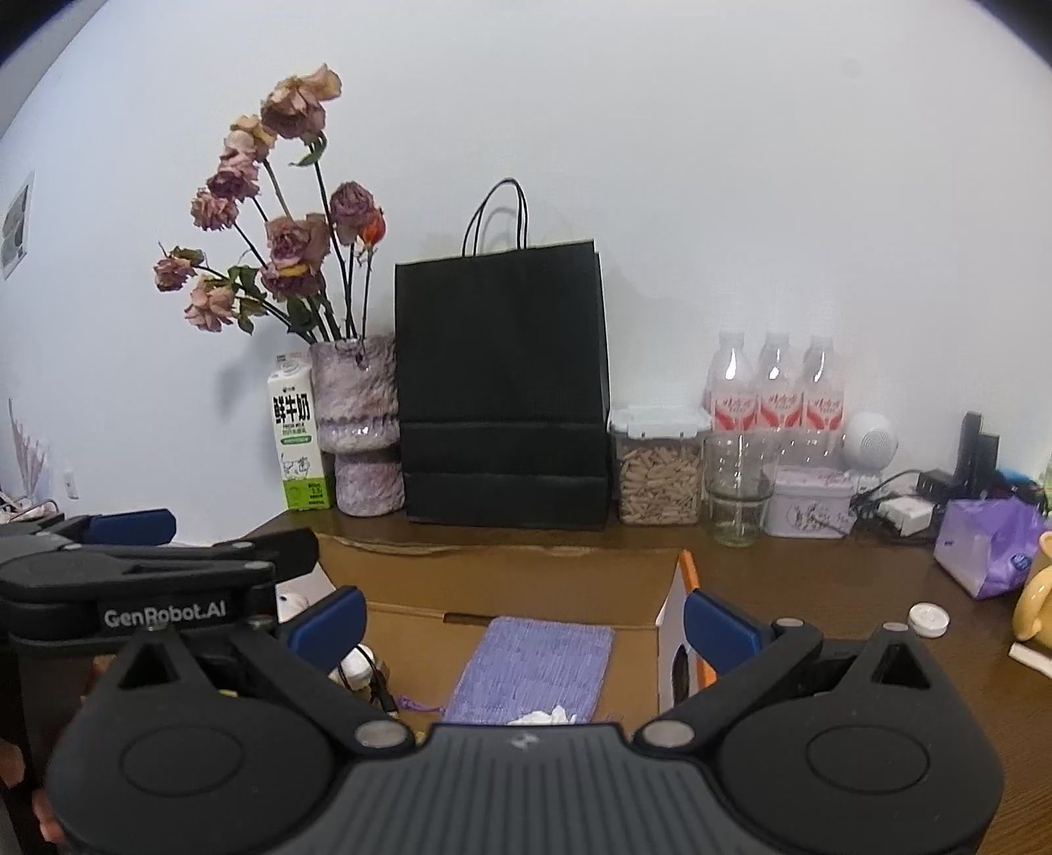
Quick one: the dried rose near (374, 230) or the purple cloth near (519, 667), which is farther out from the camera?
I think the dried rose.
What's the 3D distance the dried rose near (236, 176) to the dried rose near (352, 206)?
The distance is about 146 mm.
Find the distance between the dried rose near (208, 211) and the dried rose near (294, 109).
Roughly 249 mm.
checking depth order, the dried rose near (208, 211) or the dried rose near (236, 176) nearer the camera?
The dried rose near (236, 176), by the look of it.
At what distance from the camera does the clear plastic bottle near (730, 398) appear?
Roughly 554 mm.
